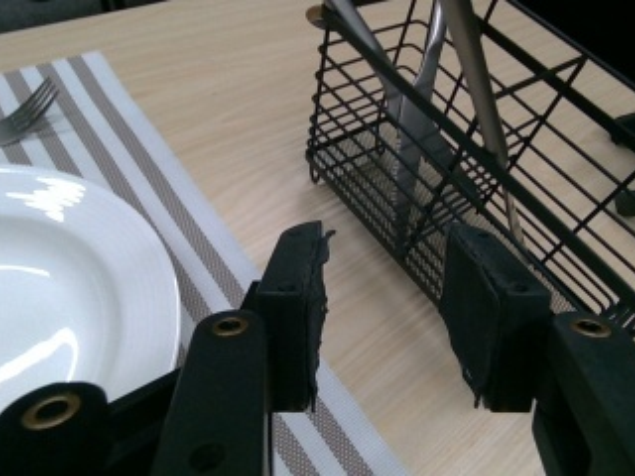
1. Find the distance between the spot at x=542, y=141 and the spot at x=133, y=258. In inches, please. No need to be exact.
roughly 14 inches
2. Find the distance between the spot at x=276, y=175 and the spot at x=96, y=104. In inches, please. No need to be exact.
roughly 6 inches
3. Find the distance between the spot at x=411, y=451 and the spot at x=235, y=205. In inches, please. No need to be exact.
roughly 7 inches
